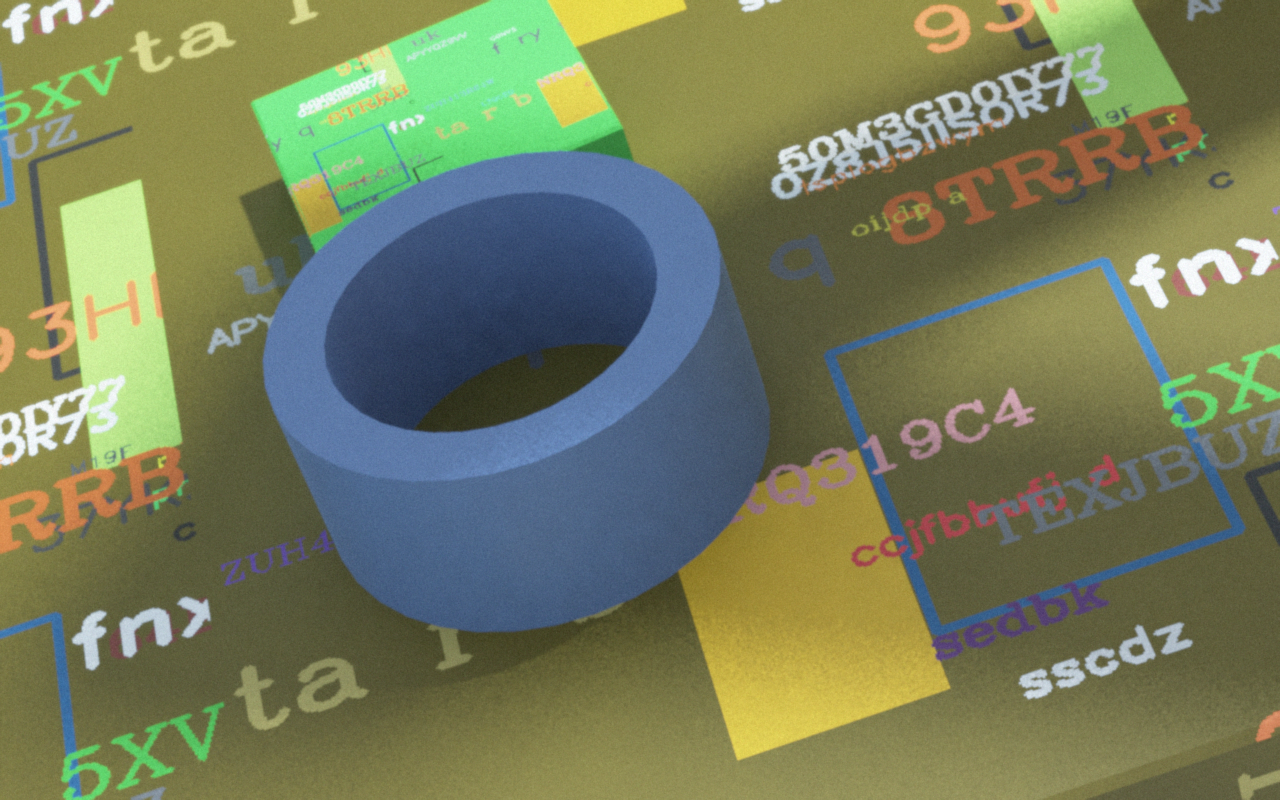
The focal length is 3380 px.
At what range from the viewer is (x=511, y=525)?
2.339 feet

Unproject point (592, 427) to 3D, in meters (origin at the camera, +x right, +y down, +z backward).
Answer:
(-0.010, 0.006, -0.705)

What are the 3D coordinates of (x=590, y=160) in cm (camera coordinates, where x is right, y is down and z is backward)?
(-1.1, -5.5, -76.9)

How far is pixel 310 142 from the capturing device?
32.97 inches

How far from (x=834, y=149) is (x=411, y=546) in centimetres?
16.8

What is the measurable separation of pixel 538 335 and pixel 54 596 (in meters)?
0.128

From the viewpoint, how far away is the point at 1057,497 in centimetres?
72.4

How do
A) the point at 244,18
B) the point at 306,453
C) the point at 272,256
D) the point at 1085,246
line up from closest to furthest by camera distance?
the point at 306,453
the point at 1085,246
the point at 272,256
the point at 244,18

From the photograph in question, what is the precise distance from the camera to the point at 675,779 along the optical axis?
694mm

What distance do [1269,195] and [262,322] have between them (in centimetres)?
24.7

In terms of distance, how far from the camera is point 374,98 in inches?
33.22

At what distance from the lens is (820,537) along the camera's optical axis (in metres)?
0.733

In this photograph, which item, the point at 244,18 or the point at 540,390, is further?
the point at 244,18

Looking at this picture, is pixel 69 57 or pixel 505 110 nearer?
pixel 505 110

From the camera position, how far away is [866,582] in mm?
720

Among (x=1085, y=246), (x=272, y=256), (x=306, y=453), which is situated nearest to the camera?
(x=306, y=453)

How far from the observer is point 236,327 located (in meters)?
0.835

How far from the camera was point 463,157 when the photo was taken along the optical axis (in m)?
0.818

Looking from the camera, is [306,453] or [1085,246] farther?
[1085,246]

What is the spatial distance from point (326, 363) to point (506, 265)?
6.0 centimetres

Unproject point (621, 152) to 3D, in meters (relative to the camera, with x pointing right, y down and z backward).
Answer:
(-0.004, -0.060, -0.816)

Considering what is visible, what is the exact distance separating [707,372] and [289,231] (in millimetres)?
175

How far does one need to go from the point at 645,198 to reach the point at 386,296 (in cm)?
6.5
